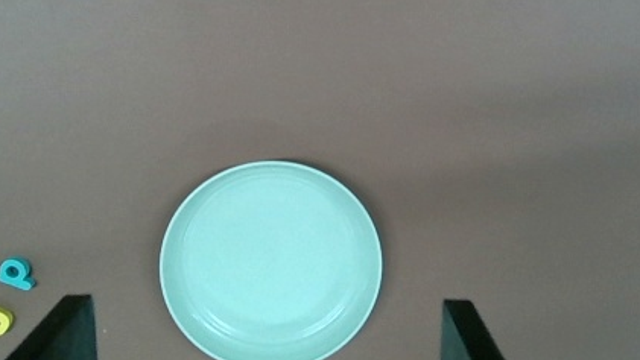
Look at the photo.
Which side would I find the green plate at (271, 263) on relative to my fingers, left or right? Left for the green plate at (271, 263).
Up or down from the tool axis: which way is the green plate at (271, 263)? The gripper should go down.
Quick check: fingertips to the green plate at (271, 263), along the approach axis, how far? 367 mm or so.
